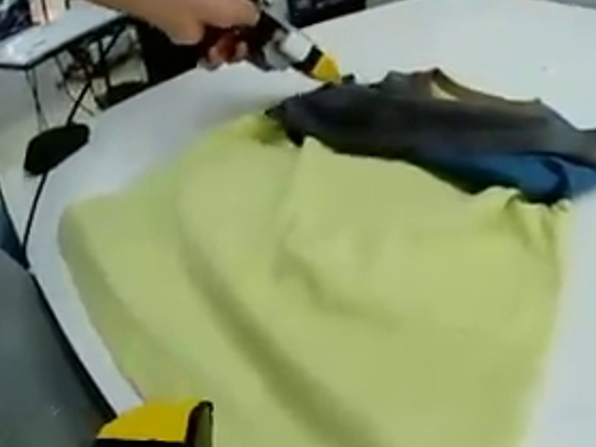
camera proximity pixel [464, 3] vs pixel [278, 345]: pixel [278, 345]
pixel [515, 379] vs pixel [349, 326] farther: pixel [349, 326]
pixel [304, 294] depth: 256 mm
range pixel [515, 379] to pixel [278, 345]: 118 mm
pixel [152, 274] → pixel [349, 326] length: 141 mm
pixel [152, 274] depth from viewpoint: 293 mm
